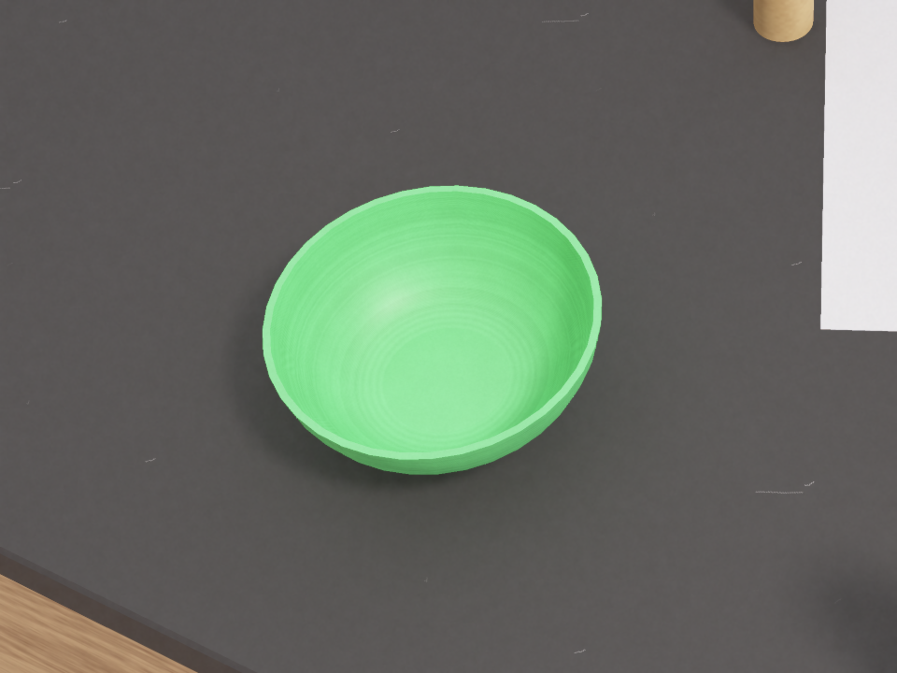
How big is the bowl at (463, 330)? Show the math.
Real size: about 13.1 cm
Edge pixels: (263, 330), (599, 330)
Size in the image = 599 - 263 = 336 px
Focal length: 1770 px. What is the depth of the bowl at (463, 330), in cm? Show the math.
Depth = focal length * real size / size in the image = 1770 * 13.1 / 336 = 69.0 cm
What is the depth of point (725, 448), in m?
0.69
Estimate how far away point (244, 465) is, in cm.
71.2
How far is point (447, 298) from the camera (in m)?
0.74
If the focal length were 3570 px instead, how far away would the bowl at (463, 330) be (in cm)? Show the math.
Depth = focal length * real size / size in the image = 3570 * 13.1 / 336 = 139.2 cm
